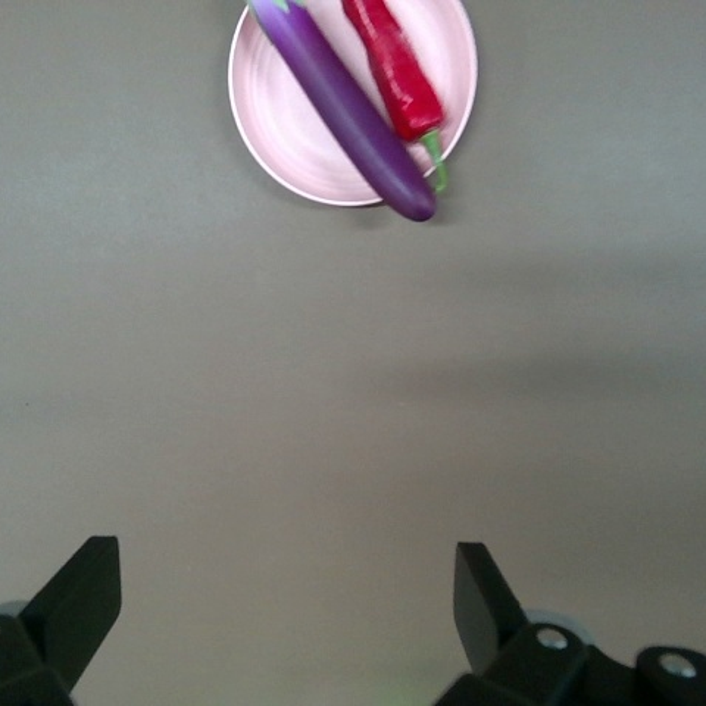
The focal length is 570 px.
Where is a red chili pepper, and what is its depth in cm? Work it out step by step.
Position in the image: (412, 102)
Edge pixels: (384, 98), (426, 80)
Size in the image = √((426 − 384)² + (98 − 80)²) = 46 px
Real size ≈ 3.5 cm
Distance = focal length × real size ÷ size in the image = 570 × 3.5 ÷ 46 = 43.4 cm
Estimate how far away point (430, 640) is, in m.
0.606
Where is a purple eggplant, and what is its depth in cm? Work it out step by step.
Position in the image: (380, 155)
Edge pixels: (324, 120), (362, 93)
Size in the image = √((362 − 324)² + (120 − 93)²) = 47 px
Real size ≈ 3.5 cm
Distance = focal length × real size ÷ size in the image = 570 × 3.5 ÷ 47 = 42.4 cm
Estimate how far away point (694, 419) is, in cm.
53.4
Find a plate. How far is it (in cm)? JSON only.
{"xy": [287, 138], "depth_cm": 48.3}
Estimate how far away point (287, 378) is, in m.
0.544
